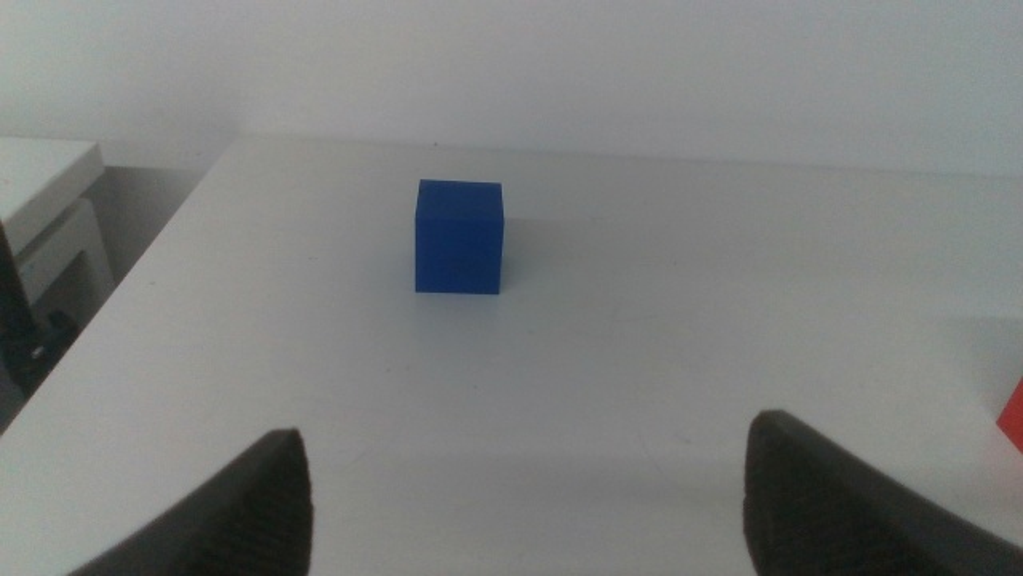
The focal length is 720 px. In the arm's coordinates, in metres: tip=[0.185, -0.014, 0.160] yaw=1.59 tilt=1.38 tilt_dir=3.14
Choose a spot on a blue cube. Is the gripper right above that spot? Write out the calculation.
Blue cube: at (461, 237)
Spot straight below the gripper: below the image
Error right in the image ≈ -0.022 m
Error up in the image ≈ 0.281 m
Image right, in the arm's axes = (cos(yaw), sin(yaw)) = (cos(1.59), sin(1.59)) = (-0.019, 1.000)
Image up, in the arm's axes = (-sin(yaw), cos(yaw)) = (-1.000, -0.019)
Move = error right × image right + error up × image up = -0.022 × (-0.019, 1.000) + 0.281 × (-1.000, -0.019) = (-0.281, -0.027) m
Target = tip + move = (0.185, -0.014) + (-0.281, -0.027) = (-0.096, -0.041) m
Length of the move = √((-0.281)² + (-0.027)²) = 0.282 m
Lined up (within 0.02 m)? 0.282 ≥ 0.02, so no
